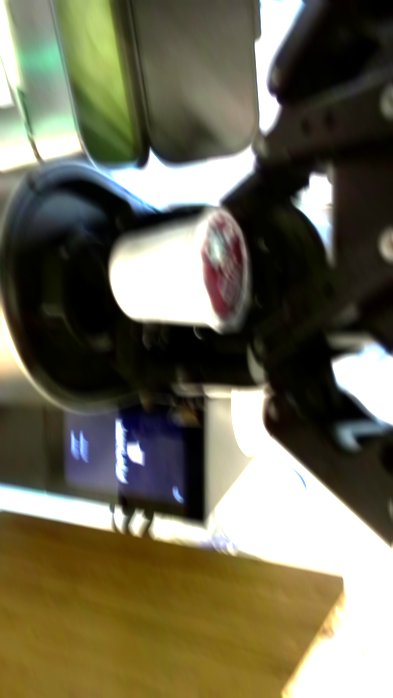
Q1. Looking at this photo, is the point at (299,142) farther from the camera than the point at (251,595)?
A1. No

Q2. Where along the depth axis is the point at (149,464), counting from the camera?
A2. 261 millimetres

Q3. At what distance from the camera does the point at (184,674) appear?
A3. 287 millimetres

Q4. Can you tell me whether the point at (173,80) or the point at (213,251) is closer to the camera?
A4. The point at (213,251)

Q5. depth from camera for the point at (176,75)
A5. 377 millimetres

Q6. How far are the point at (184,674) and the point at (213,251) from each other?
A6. 303 millimetres

